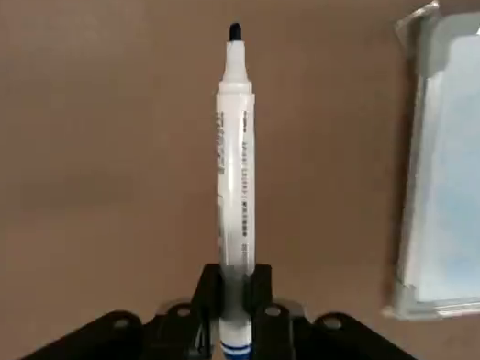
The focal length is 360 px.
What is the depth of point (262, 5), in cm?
26.6
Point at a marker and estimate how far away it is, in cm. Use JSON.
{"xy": [234, 95], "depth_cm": 12.2}
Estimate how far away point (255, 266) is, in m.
0.143
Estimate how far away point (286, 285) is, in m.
0.360
